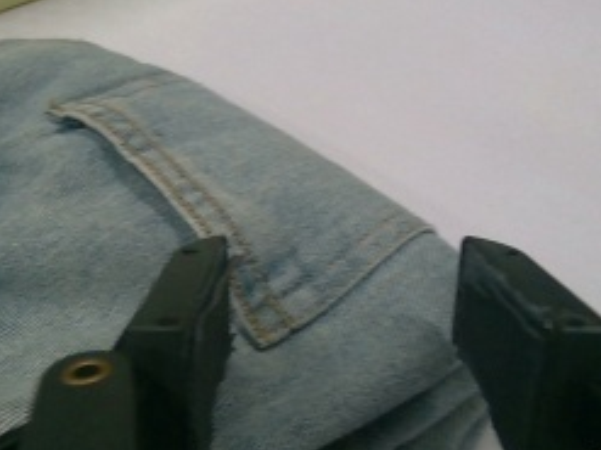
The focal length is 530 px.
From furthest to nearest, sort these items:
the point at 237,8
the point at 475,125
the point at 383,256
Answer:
the point at 237,8 → the point at 475,125 → the point at 383,256

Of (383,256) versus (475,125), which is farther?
(475,125)

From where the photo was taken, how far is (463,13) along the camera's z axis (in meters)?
0.317

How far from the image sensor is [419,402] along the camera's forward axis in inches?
4.29

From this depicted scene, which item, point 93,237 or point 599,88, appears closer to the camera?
point 93,237

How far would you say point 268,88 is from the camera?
0.834 feet

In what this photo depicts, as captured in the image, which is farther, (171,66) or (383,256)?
(171,66)

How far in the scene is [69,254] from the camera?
0.115 m

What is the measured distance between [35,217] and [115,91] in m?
0.050

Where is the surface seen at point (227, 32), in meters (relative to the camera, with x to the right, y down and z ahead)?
(-0.039, -0.104, 0.289)

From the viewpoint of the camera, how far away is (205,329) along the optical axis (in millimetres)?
76

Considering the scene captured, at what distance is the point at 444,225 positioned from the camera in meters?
0.197

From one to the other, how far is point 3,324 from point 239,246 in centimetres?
5.0

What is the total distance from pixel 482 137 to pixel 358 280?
14.9 cm

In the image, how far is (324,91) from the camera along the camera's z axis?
0.834ft

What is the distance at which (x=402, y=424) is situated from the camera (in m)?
0.105

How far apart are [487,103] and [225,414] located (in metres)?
0.213

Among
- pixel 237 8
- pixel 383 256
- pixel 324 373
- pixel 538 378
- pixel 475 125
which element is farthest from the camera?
pixel 237 8

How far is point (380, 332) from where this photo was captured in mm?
103

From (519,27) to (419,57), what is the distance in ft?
0.242

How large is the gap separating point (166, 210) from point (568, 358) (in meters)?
0.083

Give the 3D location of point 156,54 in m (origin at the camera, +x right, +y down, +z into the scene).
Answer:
(-0.073, -0.086, 0.271)

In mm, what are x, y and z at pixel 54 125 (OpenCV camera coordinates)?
(-71, -29, 153)
